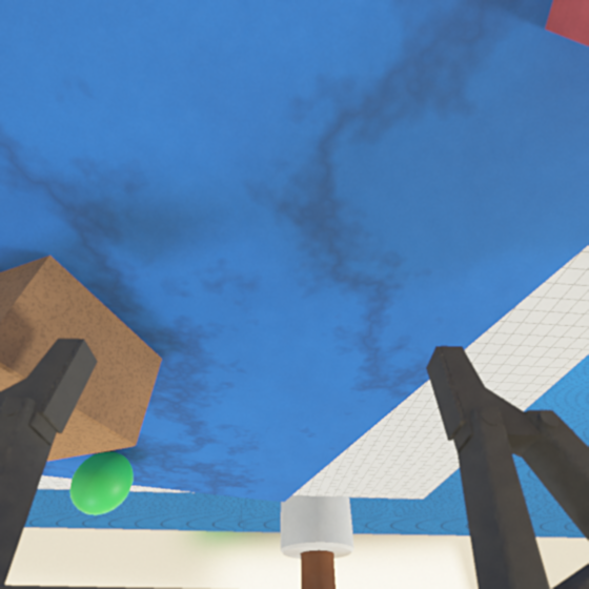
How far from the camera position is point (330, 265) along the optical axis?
0.469ft

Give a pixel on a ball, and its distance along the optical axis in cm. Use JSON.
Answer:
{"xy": [101, 483], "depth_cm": 24.2}

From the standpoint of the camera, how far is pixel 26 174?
115 millimetres

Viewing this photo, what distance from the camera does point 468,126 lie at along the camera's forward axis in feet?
0.347

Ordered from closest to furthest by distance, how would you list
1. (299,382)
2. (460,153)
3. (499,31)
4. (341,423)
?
(499,31), (460,153), (299,382), (341,423)

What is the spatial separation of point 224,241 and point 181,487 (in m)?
0.285

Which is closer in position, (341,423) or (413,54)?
(413,54)

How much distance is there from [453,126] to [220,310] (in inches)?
4.40

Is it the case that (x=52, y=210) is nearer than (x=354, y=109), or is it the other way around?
(x=354, y=109)

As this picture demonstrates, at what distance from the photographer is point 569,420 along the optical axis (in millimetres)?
2098

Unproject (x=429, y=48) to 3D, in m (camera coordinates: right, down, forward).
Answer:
(0.034, -0.062, 0.092)

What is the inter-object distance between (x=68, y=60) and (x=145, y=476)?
31.3 centimetres

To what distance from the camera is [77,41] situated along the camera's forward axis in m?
0.091

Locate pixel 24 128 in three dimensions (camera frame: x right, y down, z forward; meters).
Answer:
(-0.078, -0.048, 0.105)

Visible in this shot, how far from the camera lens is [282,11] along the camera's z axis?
0.284 ft

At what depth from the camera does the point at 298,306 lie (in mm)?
160

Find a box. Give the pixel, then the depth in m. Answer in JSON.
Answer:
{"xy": [76, 312], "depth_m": 0.142}

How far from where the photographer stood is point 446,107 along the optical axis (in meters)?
0.102

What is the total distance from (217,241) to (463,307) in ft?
0.359
